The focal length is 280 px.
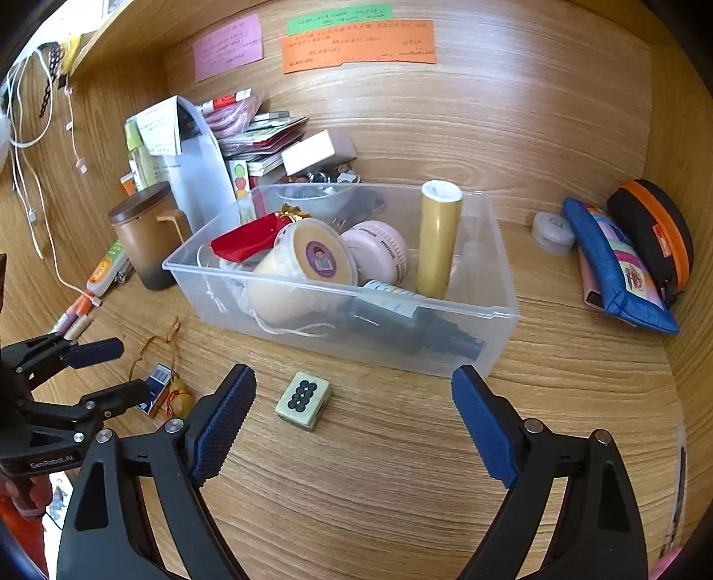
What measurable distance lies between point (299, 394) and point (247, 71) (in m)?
0.442

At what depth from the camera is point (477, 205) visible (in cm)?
23.5

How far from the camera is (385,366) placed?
0.637ft

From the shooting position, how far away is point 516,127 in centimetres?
25.0

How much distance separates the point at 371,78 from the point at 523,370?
36.4 centimetres

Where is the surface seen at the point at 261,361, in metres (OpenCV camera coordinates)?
(-0.072, 0.052, 0.206)

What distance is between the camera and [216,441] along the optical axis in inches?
2.68

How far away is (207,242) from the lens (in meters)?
0.235

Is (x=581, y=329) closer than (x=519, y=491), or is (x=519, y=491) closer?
(x=519, y=491)

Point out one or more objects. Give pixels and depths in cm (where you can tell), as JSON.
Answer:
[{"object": "cream tub", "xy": [303, 268], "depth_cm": 16.8}, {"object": "yellow bottle", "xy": [437, 239], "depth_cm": 16.5}, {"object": "red pouch", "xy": [243, 241]}, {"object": "mahjong tile", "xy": [304, 400], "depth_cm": 16.3}, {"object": "clear plastic bin", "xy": [446, 353]}]

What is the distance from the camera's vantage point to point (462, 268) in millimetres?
266

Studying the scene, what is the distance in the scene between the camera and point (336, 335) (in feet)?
0.597

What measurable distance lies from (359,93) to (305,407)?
0.361 m

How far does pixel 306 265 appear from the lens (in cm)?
17.4

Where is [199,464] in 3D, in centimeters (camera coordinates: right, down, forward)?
(-4.1, 4.5, 5.5)

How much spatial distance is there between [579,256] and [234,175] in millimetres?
446

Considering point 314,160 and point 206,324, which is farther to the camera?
point 314,160

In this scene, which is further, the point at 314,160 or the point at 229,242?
the point at 314,160
